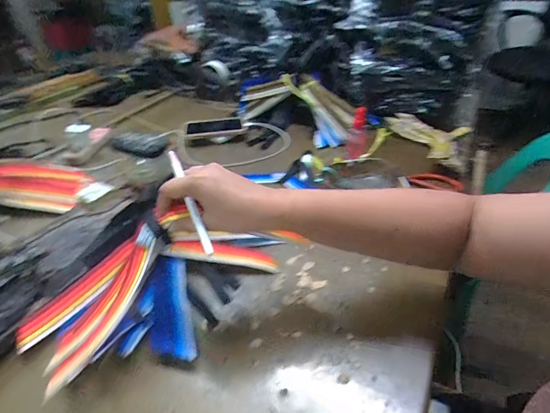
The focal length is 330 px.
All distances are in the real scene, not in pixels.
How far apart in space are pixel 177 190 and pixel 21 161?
0.515 m

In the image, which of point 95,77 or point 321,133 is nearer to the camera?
point 321,133

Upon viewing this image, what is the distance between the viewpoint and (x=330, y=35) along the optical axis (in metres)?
0.778

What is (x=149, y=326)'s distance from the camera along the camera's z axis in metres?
0.395

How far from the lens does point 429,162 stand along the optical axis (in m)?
0.643

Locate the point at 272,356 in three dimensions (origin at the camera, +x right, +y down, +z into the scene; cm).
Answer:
(-0.3, 17.6, 38.5)

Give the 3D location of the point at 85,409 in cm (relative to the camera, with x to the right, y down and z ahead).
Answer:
(-20.0, 21.3, 34.4)

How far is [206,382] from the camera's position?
361 millimetres

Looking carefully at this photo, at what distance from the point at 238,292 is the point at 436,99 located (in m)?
0.656

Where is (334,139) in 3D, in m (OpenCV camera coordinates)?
(0.136, -0.153, 0.751)

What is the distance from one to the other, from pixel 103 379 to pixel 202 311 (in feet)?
0.422

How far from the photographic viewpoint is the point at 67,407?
0.345m

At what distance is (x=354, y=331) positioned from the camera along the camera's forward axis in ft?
1.313

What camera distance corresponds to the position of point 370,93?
809 mm

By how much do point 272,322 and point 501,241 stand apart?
0.883 ft

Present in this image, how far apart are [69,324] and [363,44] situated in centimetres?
77.6

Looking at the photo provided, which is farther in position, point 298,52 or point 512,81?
point 512,81

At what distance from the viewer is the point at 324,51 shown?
810 millimetres

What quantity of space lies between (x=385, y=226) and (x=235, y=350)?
0.229m

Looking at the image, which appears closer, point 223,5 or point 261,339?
point 261,339

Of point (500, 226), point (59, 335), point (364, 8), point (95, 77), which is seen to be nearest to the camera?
point (500, 226)

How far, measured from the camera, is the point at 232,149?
786 mm

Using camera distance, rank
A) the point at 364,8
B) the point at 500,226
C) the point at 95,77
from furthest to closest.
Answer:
1. the point at 95,77
2. the point at 364,8
3. the point at 500,226
